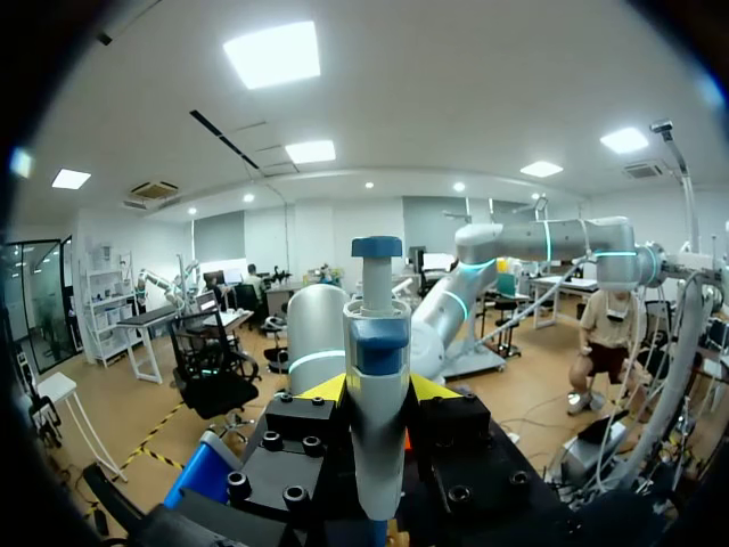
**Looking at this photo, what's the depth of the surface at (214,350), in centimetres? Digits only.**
140.5

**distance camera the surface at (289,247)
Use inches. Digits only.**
202.8

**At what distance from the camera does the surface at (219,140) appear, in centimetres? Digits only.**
185.4

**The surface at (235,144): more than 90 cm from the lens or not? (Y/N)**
Y

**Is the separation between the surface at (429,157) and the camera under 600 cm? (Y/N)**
Y

